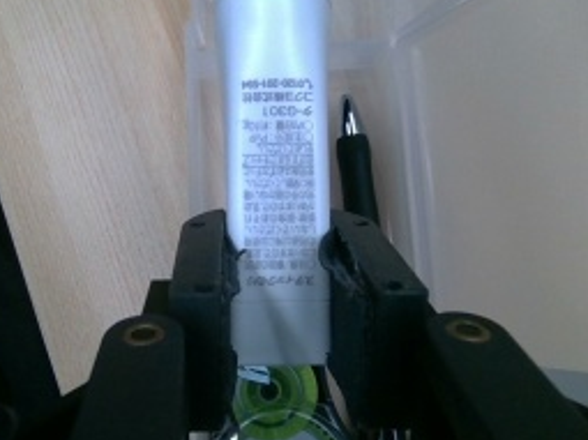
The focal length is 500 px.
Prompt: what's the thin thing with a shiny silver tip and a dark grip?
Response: it's a pen.

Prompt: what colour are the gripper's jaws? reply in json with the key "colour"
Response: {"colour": "black"}

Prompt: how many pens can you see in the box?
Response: there is one pen.

Prompt: What's the camera depth reading for point (100, 160) in m? Number only.
Response: 0.183

Prompt: Looking at this photo, what's the depth of the smooth white tube near (275, 111) in m? Number only.
Response: 0.094

